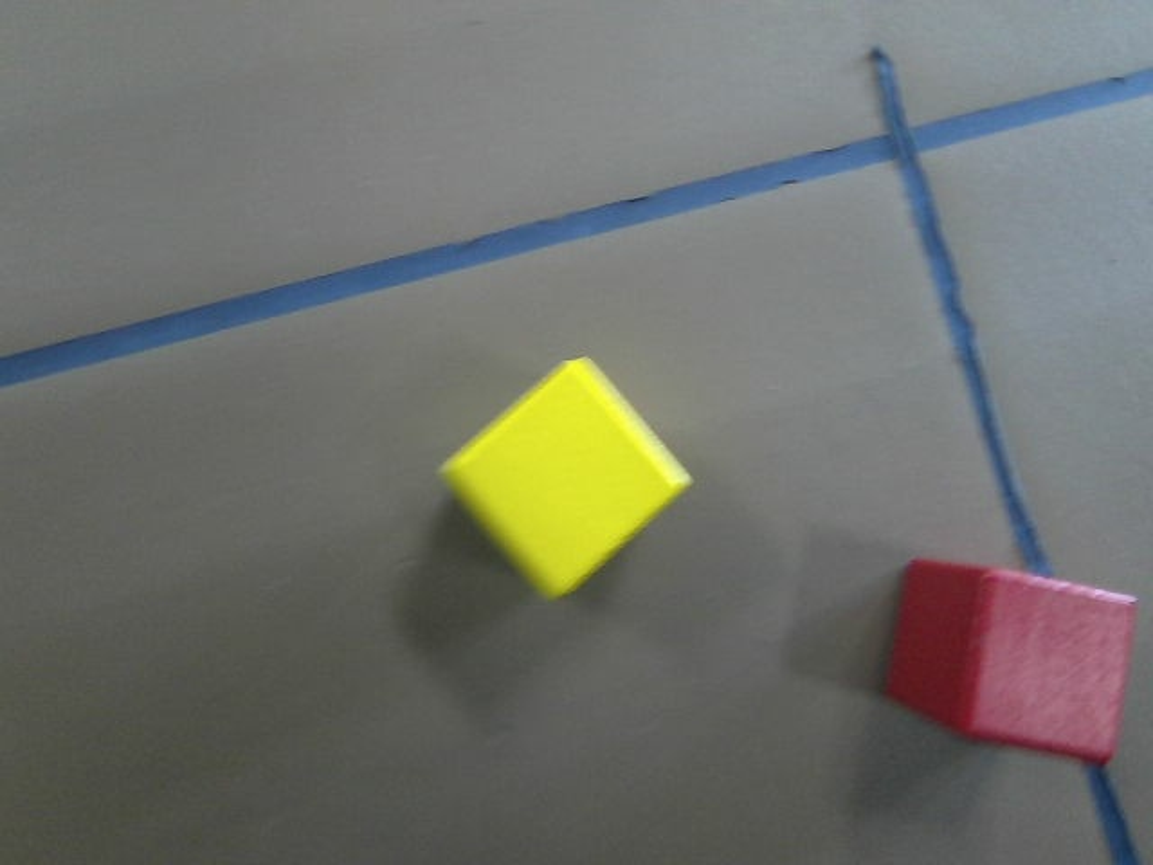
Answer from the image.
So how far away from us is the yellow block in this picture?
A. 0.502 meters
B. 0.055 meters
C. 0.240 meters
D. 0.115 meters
C
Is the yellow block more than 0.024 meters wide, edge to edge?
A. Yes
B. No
A
